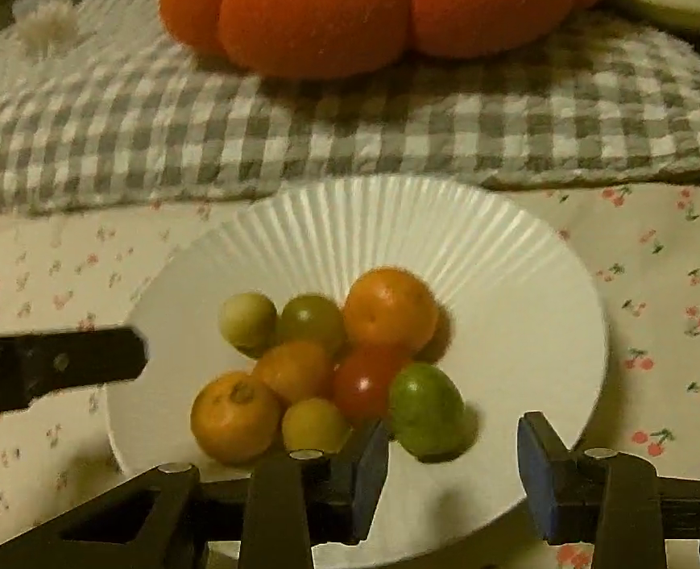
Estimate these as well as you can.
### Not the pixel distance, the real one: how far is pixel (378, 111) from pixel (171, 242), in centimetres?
Approximately 16.1 cm.

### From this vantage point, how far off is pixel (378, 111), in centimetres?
Pixel (378, 111) sits about 38.3 cm away.

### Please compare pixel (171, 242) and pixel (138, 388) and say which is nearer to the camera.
Pixel (138, 388) is the nearer one.

